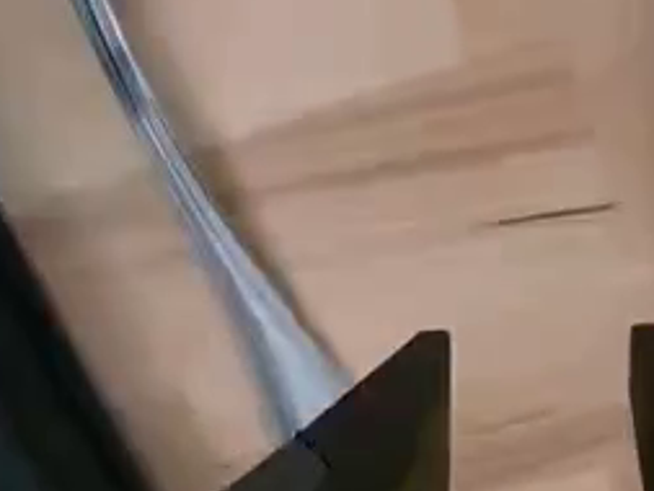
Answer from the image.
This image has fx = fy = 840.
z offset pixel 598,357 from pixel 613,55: 22 millimetres.
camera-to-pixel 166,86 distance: 153 millimetres.
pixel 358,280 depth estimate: 160 millimetres.
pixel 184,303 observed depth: 170 millimetres.
